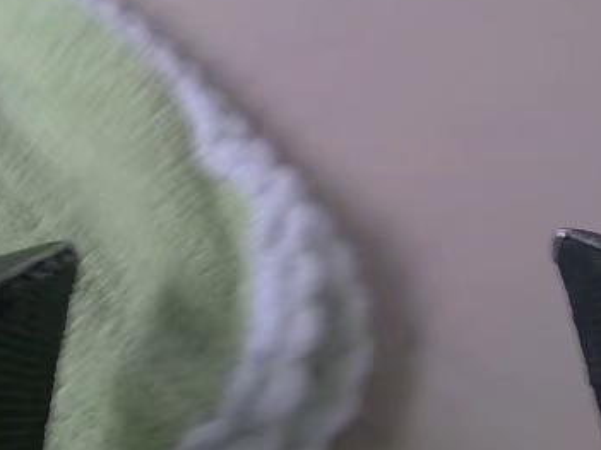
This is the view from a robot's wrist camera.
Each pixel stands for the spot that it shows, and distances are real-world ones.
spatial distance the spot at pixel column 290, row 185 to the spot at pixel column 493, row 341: 0.044 metres
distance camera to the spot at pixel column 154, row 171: 0.122 metres
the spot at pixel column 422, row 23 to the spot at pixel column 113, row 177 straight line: 0.076 metres
